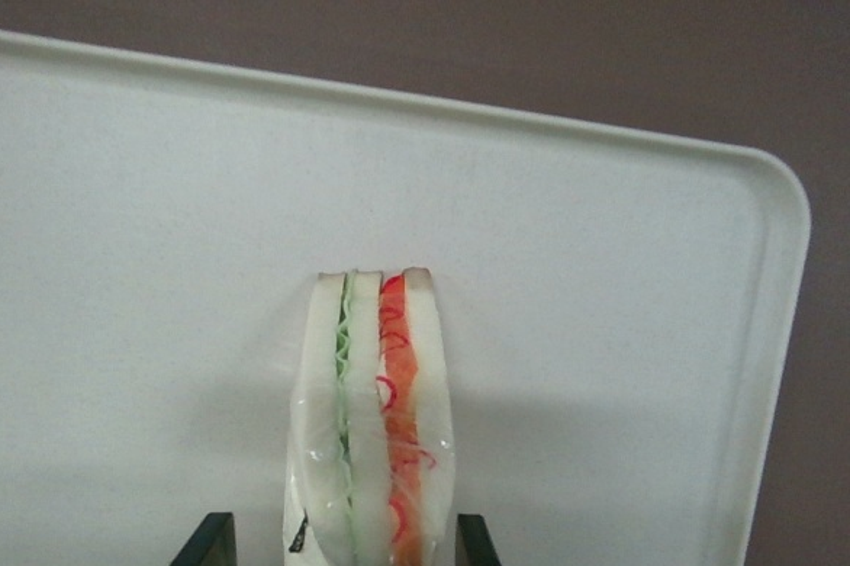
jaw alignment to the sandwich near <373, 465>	right: 7 millimetres, up: 19 millimetres
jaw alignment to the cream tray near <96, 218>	left: 102 millimetres, up: 95 millimetres
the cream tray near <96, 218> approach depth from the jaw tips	72 millimetres
